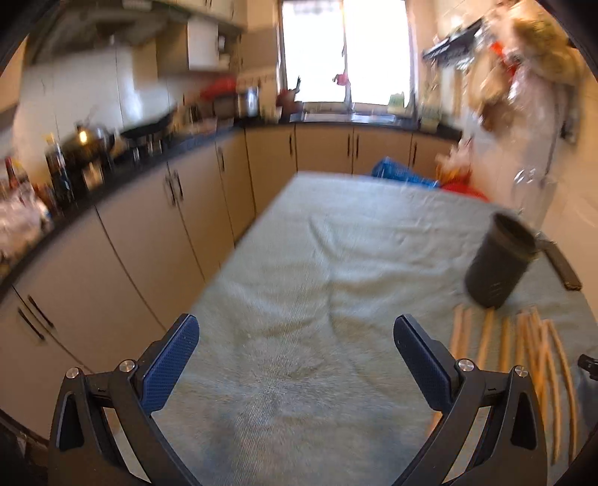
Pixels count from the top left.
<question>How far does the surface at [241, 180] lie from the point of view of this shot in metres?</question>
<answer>1.48 m</answer>
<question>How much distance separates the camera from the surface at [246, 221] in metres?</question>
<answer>1.65 m</answer>
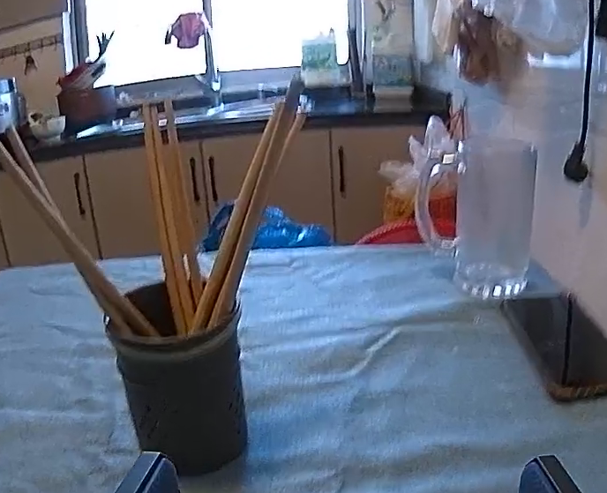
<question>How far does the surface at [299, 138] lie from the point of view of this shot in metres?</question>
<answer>1.51 m</answer>
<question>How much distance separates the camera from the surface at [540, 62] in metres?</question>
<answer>0.81 m</answer>
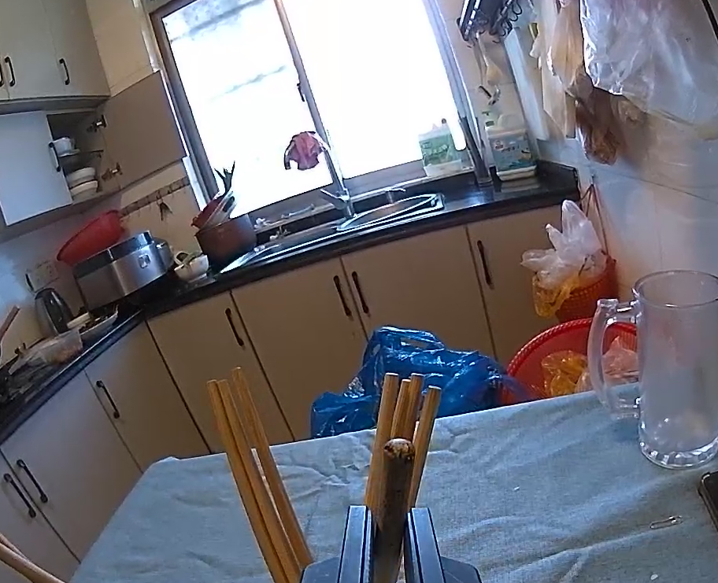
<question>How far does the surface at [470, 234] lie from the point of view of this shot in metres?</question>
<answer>1.32 m</answer>
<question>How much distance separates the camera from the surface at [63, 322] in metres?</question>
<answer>1.60 m</answer>
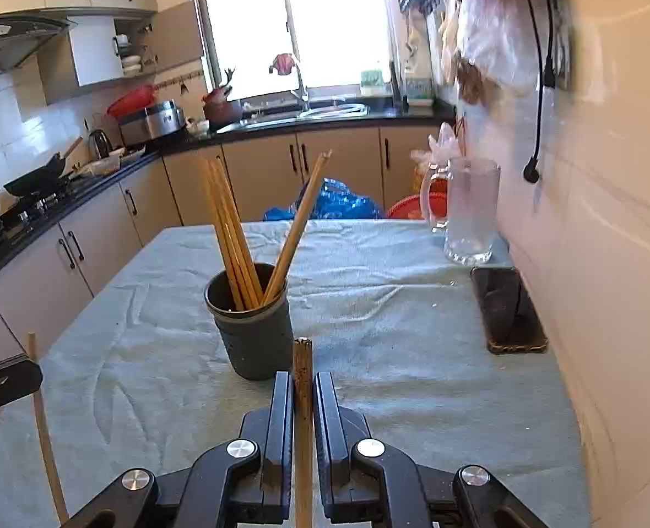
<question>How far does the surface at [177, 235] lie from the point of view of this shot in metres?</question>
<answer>0.68 m</answer>
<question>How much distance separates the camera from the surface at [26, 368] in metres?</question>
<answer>0.12 m</answer>
